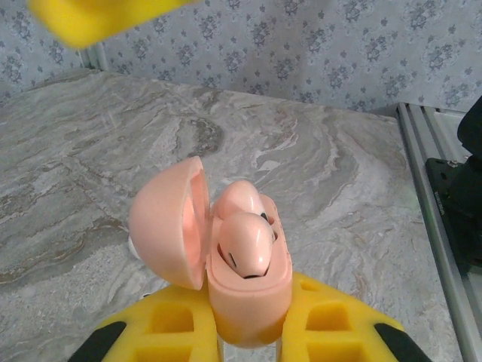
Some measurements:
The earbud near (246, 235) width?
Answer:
1.3 cm
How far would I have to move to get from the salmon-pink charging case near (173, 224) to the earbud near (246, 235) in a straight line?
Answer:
1.6 cm
